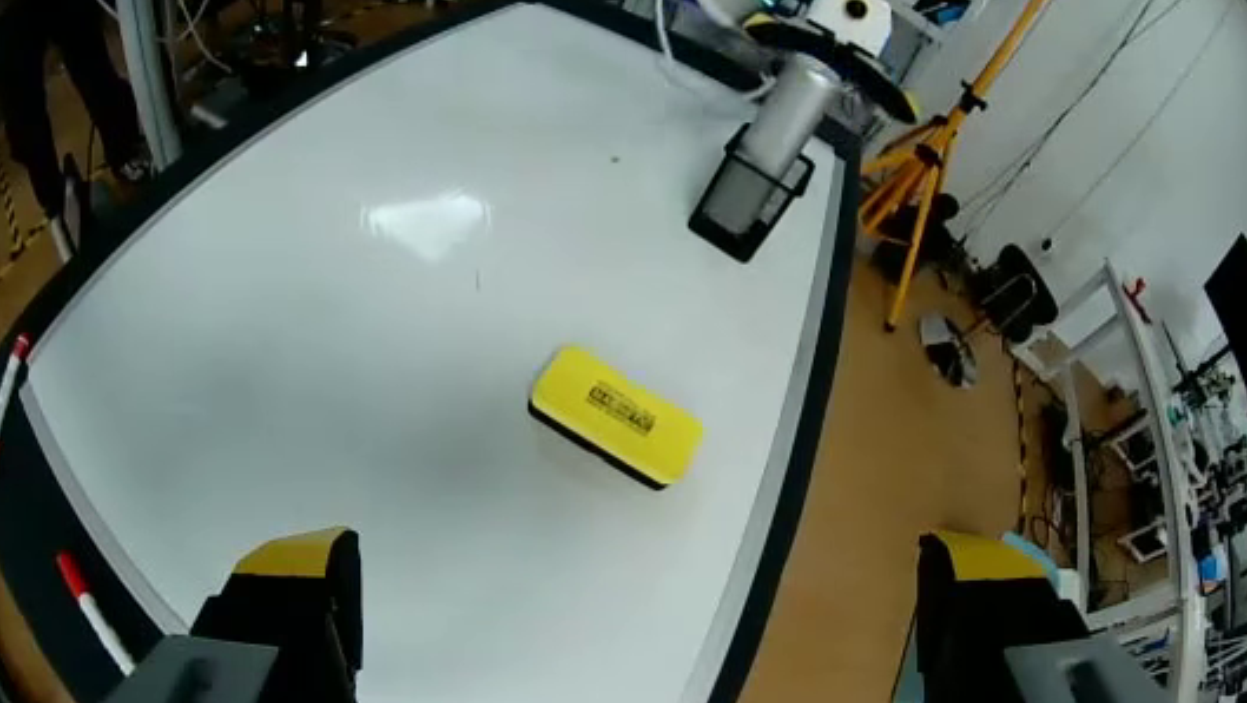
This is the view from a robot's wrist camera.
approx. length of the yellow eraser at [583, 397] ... 11.0 centimeters
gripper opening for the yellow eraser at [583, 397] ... 5.2 centimeters
